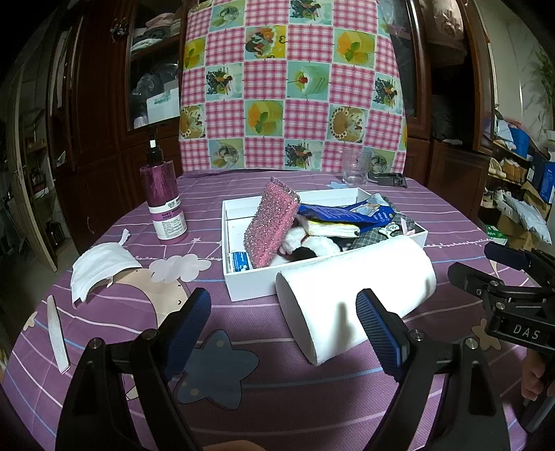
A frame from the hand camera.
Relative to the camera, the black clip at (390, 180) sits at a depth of 53.8 cm.
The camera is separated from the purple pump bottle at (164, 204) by 28.3 cm.
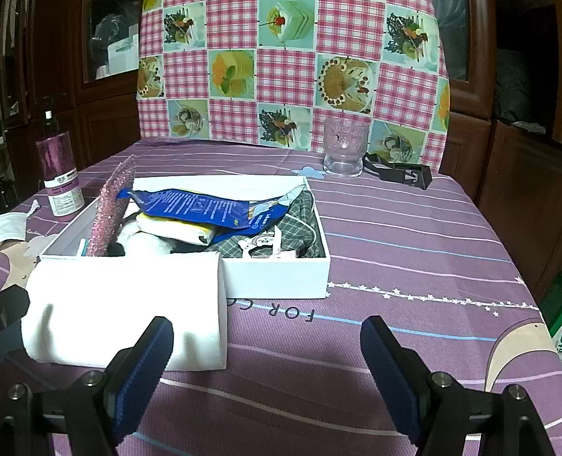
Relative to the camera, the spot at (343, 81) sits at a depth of 50.9 cm.
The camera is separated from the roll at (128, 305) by 14.2 cm.
